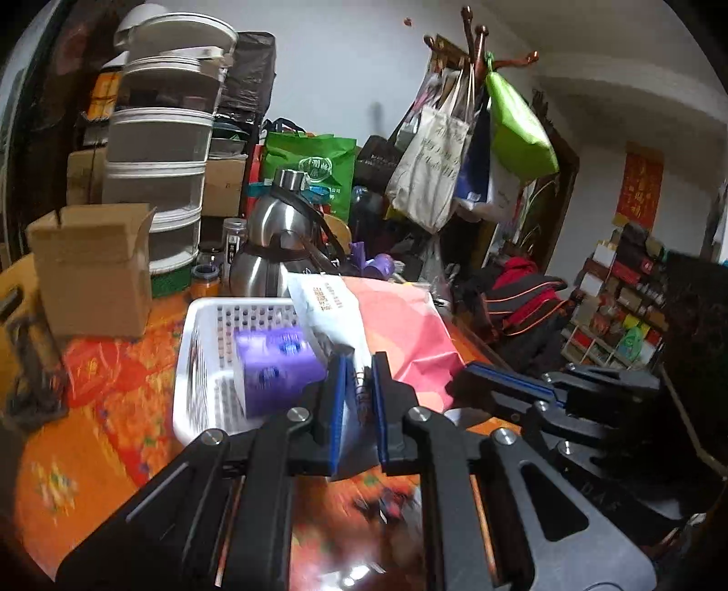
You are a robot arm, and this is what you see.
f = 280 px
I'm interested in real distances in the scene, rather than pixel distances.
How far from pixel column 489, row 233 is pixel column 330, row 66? 177.2 cm
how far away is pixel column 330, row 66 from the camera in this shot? 111.9 cm
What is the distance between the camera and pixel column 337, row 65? 113.3 cm
